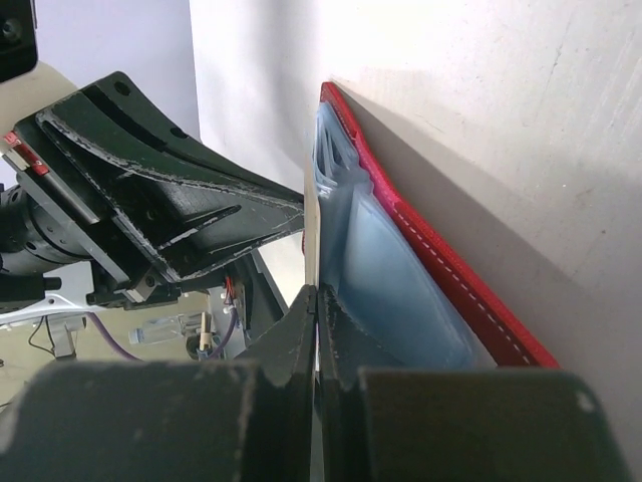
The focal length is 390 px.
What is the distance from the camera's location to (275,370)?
0.236 ft

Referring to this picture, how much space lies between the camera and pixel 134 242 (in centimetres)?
19.9

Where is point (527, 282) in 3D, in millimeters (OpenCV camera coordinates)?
(51, 9, 97)

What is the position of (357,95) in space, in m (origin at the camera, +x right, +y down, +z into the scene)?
(0.015, -0.061, 0.160)

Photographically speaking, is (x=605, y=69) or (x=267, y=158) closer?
(x=605, y=69)

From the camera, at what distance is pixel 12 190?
0.219 meters

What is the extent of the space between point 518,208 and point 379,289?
4.8 centimetres

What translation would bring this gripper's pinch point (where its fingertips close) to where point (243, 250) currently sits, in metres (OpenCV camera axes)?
(-0.039, -0.015, 0.053)

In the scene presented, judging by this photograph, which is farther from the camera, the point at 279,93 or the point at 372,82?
the point at 279,93

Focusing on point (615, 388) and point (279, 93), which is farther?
point (279, 93)

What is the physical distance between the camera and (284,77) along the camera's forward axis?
0.768 feet

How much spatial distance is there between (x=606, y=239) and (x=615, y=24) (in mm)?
40

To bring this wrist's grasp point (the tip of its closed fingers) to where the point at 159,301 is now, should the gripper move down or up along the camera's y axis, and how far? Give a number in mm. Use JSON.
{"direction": "down", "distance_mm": 44}

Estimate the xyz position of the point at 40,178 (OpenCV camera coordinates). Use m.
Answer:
(-0.125, -0.030, 0.172)

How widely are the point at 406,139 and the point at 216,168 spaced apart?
0.324ft

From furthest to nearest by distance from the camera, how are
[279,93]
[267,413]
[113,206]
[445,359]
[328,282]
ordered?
1. [279,93]
2. [113,206]
3. [328,282]
4. [445,359]
5. [267,413]

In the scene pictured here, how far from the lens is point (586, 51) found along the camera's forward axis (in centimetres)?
7.7

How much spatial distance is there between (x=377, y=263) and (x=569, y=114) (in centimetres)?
6.5

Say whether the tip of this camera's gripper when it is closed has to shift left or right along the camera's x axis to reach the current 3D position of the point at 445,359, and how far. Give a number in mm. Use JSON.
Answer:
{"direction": "right", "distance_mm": 34}

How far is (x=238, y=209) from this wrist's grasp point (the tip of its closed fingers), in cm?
6.7

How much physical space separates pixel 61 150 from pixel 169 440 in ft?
0.592

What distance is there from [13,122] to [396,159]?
163 mm

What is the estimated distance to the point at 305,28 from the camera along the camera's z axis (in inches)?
7.73

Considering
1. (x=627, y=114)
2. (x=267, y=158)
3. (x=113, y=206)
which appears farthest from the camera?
(x=267, y=158)

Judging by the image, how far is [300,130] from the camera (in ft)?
0.730

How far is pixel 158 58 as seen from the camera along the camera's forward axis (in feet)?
2.026

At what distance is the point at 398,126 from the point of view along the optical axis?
137mm
